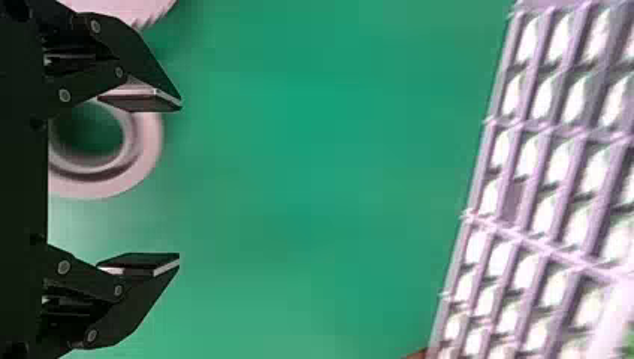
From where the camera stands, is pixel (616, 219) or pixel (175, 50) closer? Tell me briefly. Looks like pixel (175, 50).
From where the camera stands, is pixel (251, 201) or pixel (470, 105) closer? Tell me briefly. Looks like pixel (251, 201).
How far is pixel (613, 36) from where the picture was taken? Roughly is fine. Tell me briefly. It's 0.38 m away.
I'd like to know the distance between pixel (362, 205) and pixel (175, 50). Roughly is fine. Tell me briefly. They're about 0.29 m apart.
